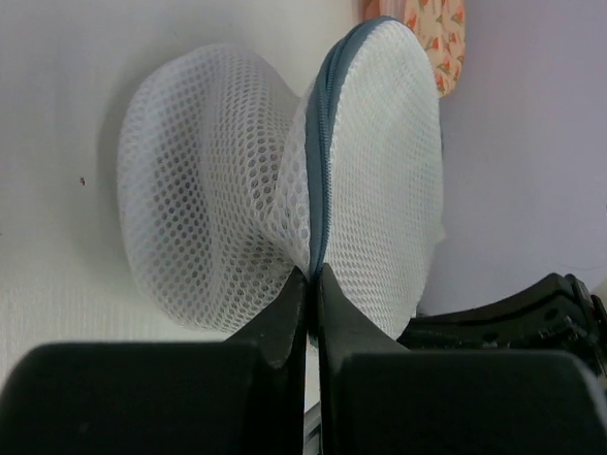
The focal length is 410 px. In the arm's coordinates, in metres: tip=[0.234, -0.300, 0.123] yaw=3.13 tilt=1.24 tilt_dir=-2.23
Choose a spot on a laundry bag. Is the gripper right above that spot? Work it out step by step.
Laundry bag: pixel (250, 182)
Spot straight below the gripper: (246, 268)
Gap right in the picture ≈ -0.005 m
Gap up in the picture ≈ 0.034 m
Picture right, in the arm's axes = (cos(yaw), sin(yaw)) = (cos(3.13), sin(3.13)) = (-1.000, 0.012)
Picture up, in the arm's axes = (-sin(yaw), cos(yaw)) = (-0.012, -1.000)
Move = gap right × picture right + gap up × picture up = -0.005 × (-1.000, 0.012) + 0.034 × (-0.012, -1.000) = (0.005, -0.034) m
New position = tip + move = (0.234, -0.300) + (0.005, -0.034) = (0.239, -0.334) m
Length of the move = √(0.005² + (-0.034)²) = 0.034 m
Lined up (within 0.02 m)? 0.034 ≥ 0.02, so no
